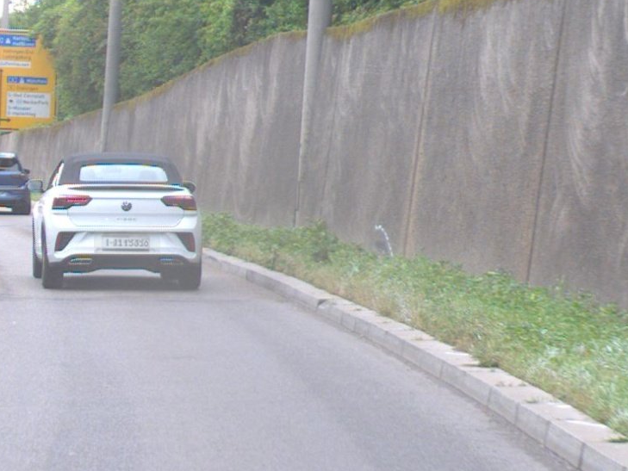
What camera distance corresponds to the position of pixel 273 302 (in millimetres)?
29962

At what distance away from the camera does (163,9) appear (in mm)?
73285

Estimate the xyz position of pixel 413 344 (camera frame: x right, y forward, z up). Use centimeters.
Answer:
(79, 2340, -86)

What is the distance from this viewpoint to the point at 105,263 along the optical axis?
3199cm

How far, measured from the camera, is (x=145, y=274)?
105 ft

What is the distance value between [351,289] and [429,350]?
7.86m

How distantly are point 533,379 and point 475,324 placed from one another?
3.87 metres

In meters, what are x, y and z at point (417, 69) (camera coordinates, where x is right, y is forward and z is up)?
(1.26, 36.01, 2.02)

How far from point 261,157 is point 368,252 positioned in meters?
17.7

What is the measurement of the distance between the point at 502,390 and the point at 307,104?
28817mm

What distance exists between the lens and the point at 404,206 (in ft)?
117

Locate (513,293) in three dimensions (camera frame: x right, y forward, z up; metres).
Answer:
(1.71, 25.26, -0.49)

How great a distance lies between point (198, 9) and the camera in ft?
228

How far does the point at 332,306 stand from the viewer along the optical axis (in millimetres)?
28910

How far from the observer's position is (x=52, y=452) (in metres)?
14.9

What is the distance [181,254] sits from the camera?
3192 cm
